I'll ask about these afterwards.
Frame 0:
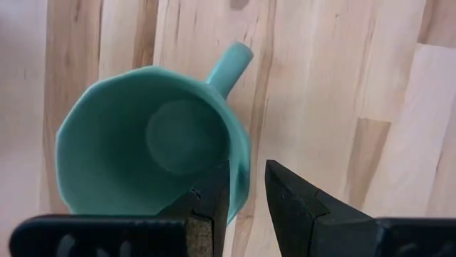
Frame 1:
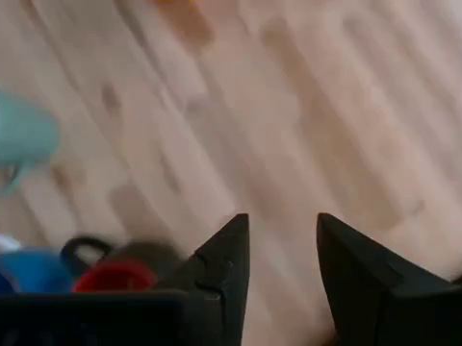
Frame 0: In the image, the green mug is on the left.
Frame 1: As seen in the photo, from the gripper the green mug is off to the left.
